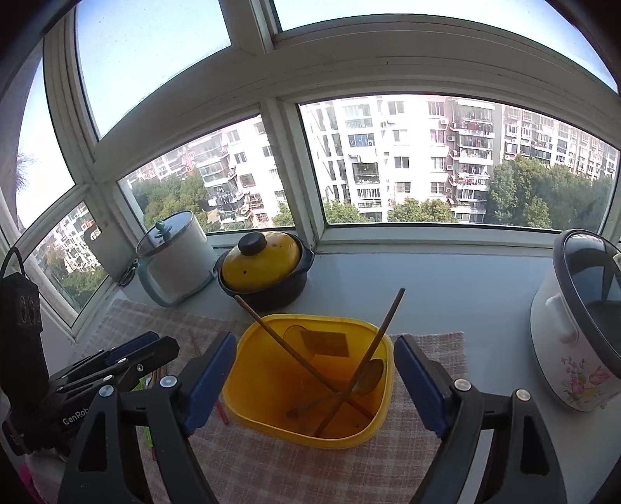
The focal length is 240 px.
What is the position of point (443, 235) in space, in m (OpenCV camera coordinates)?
(0.278, -0.073, 0.450)

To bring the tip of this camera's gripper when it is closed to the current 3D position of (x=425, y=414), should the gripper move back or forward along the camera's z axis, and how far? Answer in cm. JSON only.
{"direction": "back", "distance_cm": 5.6}

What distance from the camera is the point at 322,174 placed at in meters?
0.459

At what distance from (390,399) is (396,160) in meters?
0.406

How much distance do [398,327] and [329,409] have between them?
164mm

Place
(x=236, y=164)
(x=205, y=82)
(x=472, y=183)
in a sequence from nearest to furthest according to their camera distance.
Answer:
1. (x=205, y=82)
2. (x=472, y=183)
3. (x=236, y=164)

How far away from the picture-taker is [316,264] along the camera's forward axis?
0.498 meters

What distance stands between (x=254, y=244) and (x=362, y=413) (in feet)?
0.992

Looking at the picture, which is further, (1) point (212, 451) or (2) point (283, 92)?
(2) point (283, 92)

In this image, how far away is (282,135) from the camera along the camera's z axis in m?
0.377

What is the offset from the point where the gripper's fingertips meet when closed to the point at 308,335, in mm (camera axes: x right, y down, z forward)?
(-5, 33, 116)

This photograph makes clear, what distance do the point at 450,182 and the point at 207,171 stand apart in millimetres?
549

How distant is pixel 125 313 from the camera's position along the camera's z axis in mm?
519

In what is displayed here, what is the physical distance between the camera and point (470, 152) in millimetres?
339

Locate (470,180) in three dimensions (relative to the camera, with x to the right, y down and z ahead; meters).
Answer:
(0.317, -0.180, 0.377)

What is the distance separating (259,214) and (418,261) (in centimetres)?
38.8

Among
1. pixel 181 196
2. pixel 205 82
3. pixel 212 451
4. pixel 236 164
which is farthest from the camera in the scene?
pixel 181 196

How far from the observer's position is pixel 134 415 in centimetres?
5.6

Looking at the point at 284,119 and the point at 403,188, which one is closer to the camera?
the point at 284,119

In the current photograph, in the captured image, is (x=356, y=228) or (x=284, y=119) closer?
(x=284, y=119)

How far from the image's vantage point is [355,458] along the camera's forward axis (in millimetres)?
218

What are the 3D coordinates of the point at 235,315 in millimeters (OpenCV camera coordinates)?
(-149, 88, 441)

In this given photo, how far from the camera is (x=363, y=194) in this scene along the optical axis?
1.548ft

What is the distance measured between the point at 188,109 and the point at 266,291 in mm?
388

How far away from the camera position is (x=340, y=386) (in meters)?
0.292

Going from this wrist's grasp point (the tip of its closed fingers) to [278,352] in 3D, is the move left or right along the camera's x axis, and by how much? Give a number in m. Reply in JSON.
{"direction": "left", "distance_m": 0.039}

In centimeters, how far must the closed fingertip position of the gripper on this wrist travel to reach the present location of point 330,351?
13.9
